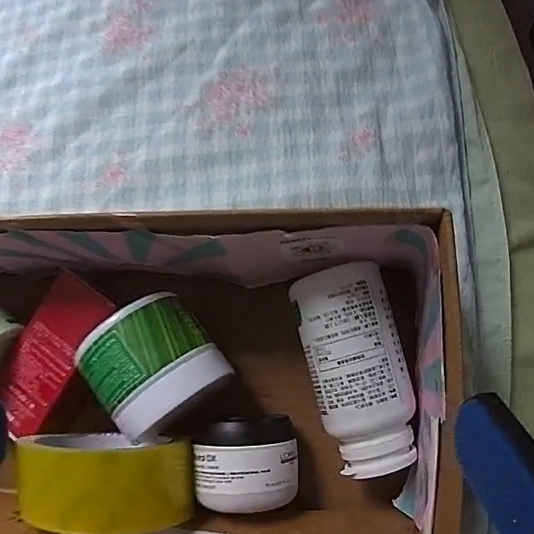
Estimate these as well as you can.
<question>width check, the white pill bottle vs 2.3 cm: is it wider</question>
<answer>Yes</answer>
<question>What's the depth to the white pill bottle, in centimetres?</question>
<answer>24.4</answer>
